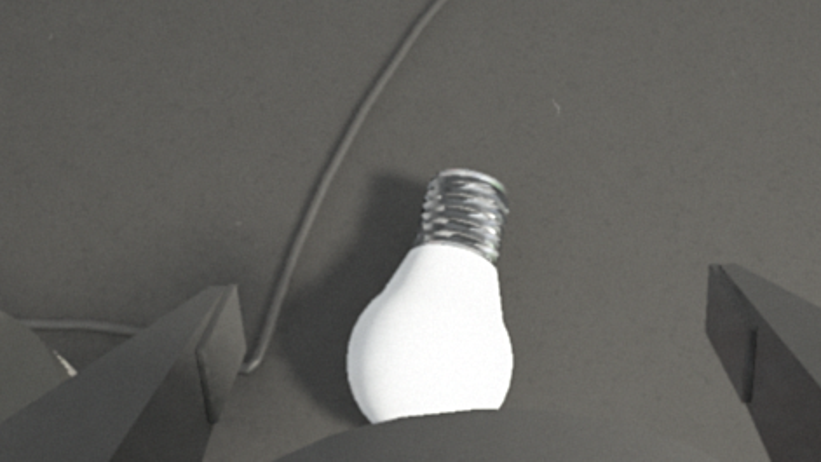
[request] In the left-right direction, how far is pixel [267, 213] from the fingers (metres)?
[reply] Looks like 0.062 metres left.
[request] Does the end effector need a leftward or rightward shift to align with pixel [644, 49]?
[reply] Right for pixel [644, 49].
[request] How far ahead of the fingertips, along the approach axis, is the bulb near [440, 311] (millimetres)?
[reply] Something like 69 millimetres.
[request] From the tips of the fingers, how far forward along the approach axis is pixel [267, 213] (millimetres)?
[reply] Around 132 millimetres forward.
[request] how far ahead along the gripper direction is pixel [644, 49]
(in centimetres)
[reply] Roughly 19.3 centimetres.
